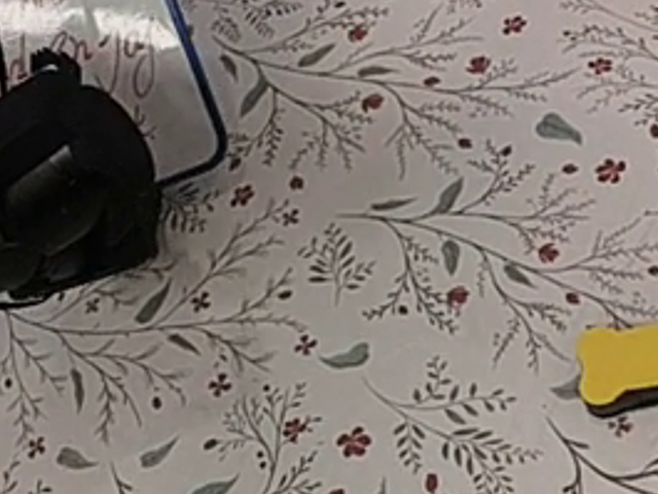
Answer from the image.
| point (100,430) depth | 19.3 inches |
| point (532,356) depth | 16.1 inches |
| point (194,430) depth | 18.2 inches |
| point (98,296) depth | 21.8 inches |
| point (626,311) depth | 15.8 inches |
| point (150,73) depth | 21.7 inches |
